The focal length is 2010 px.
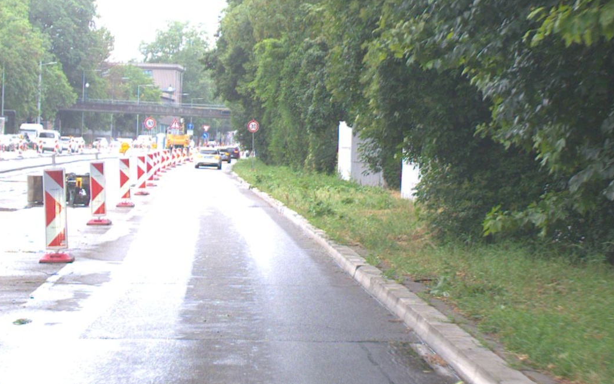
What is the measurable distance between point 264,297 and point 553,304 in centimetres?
393

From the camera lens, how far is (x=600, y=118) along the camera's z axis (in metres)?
20.9

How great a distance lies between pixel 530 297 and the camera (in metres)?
18.5

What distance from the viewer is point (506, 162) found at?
26740mm

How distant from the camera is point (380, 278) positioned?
22871 millimetres

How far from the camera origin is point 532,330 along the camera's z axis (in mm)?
14806

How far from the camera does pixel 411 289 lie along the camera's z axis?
66.4 ft

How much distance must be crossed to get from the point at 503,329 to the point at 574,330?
0.97m

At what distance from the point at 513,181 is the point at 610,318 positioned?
443 inches

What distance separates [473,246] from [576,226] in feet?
4.43

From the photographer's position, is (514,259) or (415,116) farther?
(415,116)

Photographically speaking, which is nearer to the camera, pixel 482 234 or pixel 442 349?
pixel 442 349

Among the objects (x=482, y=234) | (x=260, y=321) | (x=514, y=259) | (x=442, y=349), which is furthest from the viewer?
(x=482, y=234)

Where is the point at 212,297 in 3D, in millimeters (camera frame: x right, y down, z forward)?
(-966, 1065, 20424)

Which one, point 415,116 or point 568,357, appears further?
point 415,116

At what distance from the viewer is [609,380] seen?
466 inches

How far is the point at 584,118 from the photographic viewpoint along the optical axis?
20.3 m

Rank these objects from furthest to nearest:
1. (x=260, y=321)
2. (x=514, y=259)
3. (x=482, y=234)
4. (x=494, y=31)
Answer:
(x=482, y=234) → (x=514, y=259) → (x=494, y=31) → (x=260, y=321)

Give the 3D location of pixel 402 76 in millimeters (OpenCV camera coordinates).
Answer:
(1274, -1513, 26590)

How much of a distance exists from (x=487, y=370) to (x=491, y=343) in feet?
3.96

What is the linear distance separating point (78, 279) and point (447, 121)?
627 centimetres

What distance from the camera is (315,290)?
21.6 meters

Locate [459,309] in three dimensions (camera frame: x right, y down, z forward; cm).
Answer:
(136, 104, 1789)
